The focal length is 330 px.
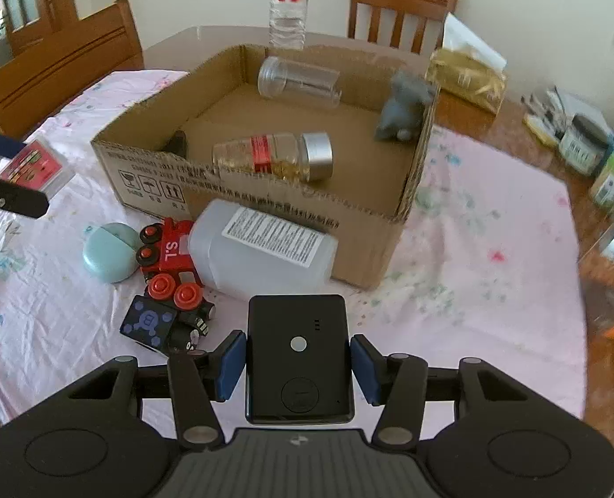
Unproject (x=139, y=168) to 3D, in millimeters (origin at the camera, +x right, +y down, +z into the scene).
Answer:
(-126, -62, 221)

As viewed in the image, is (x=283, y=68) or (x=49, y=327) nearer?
(x=49, y=327)

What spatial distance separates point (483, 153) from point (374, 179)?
183 millimetres

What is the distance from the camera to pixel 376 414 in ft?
0.599

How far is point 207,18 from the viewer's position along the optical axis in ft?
3.965

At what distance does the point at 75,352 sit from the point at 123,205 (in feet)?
0.477

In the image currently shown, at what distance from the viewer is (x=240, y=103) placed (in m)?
0.366

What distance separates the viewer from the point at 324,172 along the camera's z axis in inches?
10.07

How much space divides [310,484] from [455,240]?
26.6 cm

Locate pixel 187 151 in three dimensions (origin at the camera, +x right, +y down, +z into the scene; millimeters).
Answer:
(-116, -96, 296)

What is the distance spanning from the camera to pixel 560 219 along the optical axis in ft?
0.983

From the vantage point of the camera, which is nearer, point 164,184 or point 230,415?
point 230,415

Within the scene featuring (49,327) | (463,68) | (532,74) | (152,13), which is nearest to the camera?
(49,327)

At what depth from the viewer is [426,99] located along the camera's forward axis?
10.73 inches

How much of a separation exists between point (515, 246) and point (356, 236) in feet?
0.618

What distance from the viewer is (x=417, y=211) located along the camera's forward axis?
0.288 meters

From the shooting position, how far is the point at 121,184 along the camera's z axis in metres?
0.249
